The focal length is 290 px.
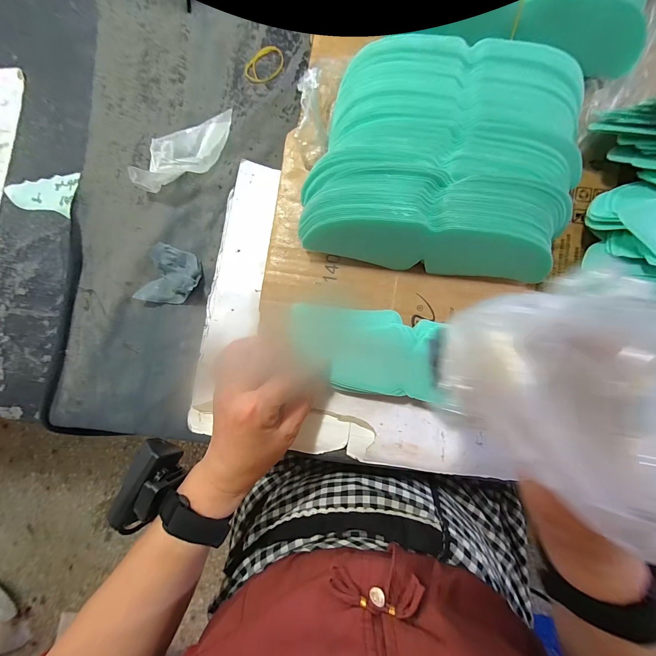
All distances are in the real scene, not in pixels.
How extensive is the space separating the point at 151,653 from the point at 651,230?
544 millimetres

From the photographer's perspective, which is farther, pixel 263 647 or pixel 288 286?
pixel 288 286

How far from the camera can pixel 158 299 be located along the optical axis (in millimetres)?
309

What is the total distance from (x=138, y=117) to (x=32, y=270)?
0.685 ft

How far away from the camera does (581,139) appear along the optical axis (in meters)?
0.30

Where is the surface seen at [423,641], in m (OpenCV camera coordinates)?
(0.057, 0.187, 0.170)

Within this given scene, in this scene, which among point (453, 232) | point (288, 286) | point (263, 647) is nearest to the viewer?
point (263, 647)

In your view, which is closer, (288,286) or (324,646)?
(324,646)

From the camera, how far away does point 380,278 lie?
304mm

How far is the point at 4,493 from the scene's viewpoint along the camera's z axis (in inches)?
40.07

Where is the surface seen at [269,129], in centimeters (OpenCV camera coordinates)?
(-6.6, -22.4, 32.3)

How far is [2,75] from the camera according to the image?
33.4 centimetres

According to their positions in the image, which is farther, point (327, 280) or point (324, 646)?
point (327, 280)

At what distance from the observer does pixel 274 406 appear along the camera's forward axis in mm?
243

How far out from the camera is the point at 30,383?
1.015 feet

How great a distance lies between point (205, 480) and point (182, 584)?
0.08m

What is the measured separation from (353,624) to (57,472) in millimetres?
1314

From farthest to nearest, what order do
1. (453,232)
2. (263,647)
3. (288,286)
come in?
(288,286)
(453,232)
(263,647)

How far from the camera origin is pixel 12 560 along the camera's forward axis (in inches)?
38.98

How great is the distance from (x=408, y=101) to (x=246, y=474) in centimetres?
36.9

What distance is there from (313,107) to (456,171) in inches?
5.78

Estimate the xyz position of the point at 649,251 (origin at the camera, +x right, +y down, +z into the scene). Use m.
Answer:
(0.282, -0.067, 0.250)

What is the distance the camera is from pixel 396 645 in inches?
6.69
